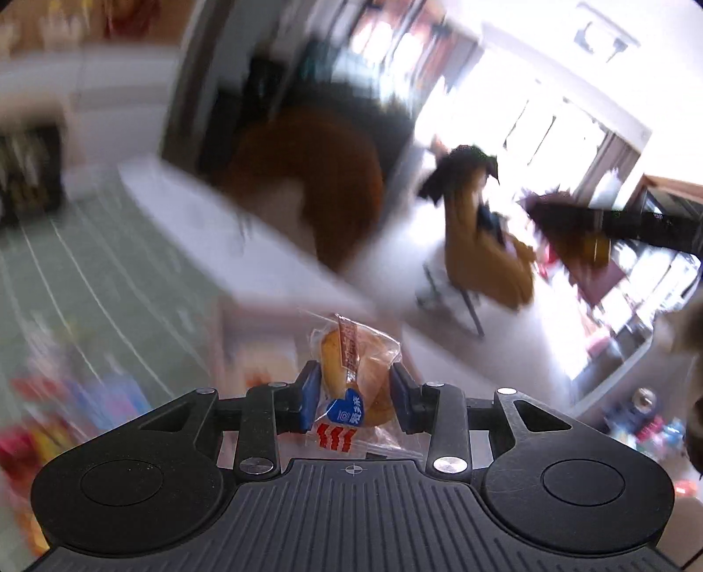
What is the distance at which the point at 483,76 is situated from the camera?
339.9 cm

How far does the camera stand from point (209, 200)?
0.52m

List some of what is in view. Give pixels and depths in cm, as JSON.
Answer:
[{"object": "wrapped round cake", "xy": [356, 378], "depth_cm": 13.9}]

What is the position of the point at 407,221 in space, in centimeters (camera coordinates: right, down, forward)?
(52.9, -65.8, 304.0)

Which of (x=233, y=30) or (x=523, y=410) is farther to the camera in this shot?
(x=233, y=30)

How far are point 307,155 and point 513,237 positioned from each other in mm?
1644

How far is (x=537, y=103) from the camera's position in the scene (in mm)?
3306

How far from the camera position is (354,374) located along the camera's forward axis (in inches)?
5.51

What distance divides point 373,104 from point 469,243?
40.66 inches

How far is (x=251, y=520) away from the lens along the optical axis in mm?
45

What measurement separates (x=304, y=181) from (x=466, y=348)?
1.49m

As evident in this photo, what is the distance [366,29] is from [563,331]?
340.8cm

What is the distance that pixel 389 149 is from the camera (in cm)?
178.7

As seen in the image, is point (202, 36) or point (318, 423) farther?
point (202, 36)

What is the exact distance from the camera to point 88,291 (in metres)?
0.29

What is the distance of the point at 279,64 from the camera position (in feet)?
5.82

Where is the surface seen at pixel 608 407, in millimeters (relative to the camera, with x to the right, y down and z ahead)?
(1693, 764, 1574)

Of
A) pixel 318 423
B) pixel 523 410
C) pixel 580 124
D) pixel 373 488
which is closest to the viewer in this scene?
pixel 373 488
